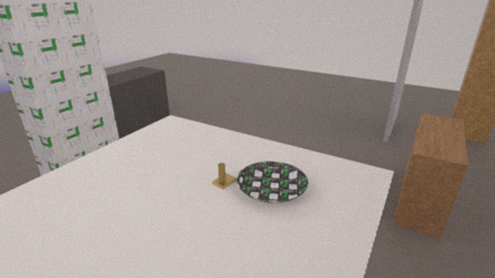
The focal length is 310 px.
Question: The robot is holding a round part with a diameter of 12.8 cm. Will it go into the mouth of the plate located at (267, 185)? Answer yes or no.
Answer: yes

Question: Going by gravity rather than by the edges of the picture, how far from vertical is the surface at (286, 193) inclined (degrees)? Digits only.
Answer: 89

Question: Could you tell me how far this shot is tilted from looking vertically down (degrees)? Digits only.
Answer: 64

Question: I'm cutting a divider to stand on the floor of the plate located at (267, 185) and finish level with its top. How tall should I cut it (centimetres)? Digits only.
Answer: 2.3

